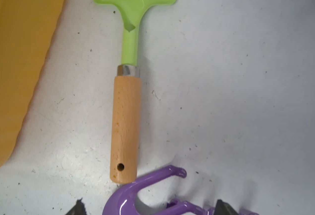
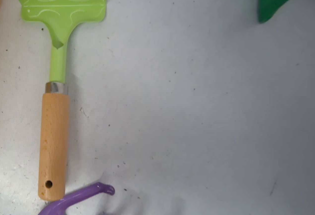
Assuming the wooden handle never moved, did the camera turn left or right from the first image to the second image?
Right.

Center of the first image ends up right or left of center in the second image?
Left.

